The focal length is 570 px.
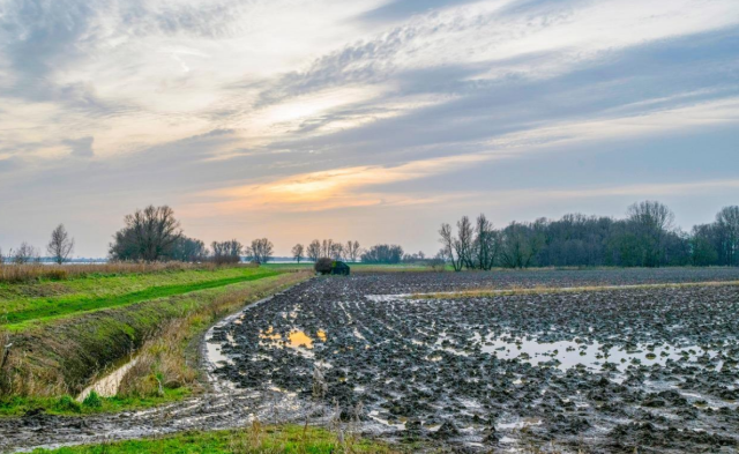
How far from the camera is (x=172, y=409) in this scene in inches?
496

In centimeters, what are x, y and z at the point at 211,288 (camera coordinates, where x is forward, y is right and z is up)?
(5153, -1430, -555)

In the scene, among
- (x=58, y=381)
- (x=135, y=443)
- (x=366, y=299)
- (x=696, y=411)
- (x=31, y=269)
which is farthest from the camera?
(x=366, y=299)

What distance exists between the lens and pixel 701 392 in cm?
1384

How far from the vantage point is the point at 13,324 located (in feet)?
68.1

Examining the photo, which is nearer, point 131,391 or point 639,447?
point 639,447

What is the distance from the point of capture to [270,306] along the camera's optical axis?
40.9 metres

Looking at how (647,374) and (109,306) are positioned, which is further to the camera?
(109,306)

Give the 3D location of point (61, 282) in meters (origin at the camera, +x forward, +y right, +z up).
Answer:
(34.22, -18.54, -3.34)

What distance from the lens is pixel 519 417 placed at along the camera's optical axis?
11.9 meters

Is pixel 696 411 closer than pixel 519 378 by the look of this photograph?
Yes

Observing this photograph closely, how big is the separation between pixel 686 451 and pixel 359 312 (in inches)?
1084

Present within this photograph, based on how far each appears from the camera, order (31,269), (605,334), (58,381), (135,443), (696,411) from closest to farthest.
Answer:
(135,443), (696,411), (58,381), (605,334), (31,269)

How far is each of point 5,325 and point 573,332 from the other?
74.6ft

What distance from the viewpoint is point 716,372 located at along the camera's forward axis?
633 inches

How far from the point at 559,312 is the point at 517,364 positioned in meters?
17.8

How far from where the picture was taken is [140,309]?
29203 mm

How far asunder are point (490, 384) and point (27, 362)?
42.3 ft

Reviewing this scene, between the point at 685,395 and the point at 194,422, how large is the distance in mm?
11284

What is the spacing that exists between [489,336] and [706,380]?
10436 mm

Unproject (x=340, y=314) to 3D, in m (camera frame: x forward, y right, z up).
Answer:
(35.03, -1.82, -5.41)

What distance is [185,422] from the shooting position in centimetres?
1138

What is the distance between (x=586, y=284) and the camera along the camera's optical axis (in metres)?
63.2
